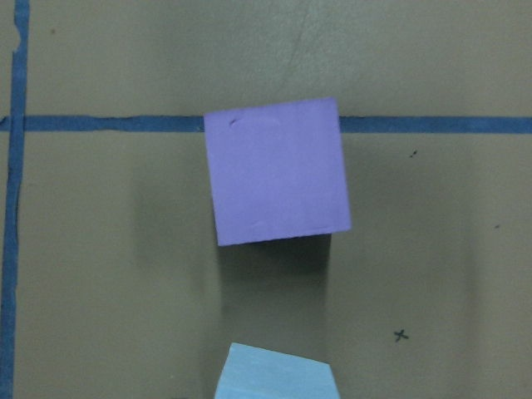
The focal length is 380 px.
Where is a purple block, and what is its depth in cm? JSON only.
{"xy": [276, 158], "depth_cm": 18.4}
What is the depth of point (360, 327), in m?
0.242
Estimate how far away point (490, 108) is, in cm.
24.4
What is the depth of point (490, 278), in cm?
24.0
